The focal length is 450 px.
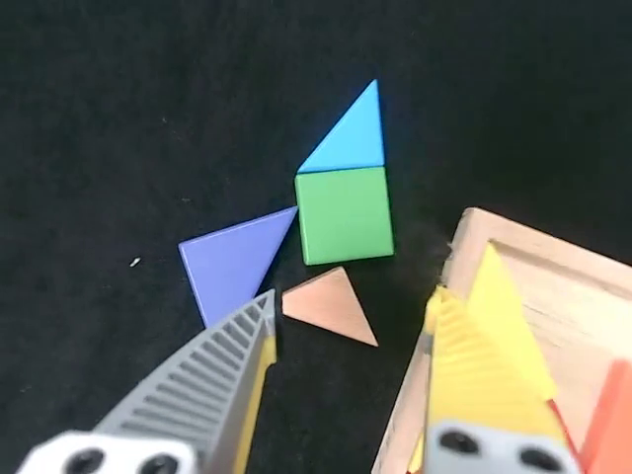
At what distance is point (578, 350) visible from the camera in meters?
0.181

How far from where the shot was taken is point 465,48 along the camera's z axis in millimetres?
177

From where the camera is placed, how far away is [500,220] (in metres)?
0.173

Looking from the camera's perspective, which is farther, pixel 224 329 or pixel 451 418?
pixel 224 329

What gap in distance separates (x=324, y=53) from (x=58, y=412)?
0.551 feet

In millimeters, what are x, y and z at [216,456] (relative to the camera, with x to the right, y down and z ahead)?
(-15, 38, 77)

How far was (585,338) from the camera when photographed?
0.595 ft

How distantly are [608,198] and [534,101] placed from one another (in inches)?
1.98

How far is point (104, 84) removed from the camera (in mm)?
166

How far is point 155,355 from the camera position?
0.169 meters

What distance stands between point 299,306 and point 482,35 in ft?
0.420

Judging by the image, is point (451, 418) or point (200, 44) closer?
point (451, 418)

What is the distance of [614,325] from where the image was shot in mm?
182

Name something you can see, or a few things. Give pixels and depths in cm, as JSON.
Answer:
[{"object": "purple triangle", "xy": [232, 265], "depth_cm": 16.3}, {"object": "tan triangle", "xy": [328, 305], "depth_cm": 16.5}, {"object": "blue triangle", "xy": [351, 133], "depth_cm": 16.6}, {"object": "green square", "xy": [345, 216], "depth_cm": 16.5}]

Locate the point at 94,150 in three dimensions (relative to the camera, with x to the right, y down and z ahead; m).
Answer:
(-0.077, -0.030, 0.165)

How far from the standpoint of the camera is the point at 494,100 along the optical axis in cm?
17.8

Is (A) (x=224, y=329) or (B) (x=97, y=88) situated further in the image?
(B) (x=97, y=88)
